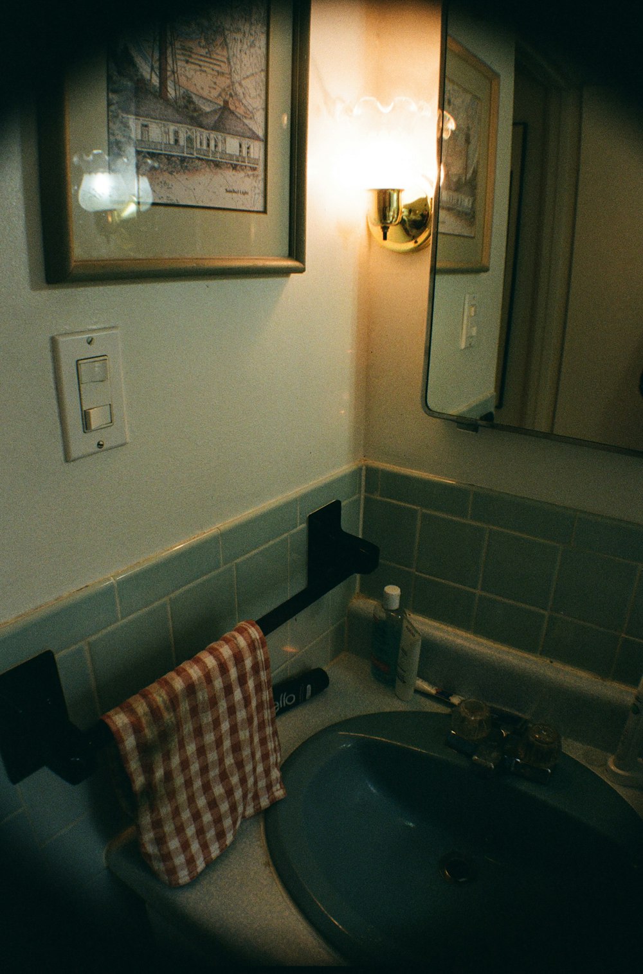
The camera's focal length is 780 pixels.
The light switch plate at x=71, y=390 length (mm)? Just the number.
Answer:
113
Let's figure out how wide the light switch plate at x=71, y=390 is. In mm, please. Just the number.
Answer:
59
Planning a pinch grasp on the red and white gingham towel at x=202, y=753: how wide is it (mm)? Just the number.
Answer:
196
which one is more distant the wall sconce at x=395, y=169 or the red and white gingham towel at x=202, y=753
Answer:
wall sconce
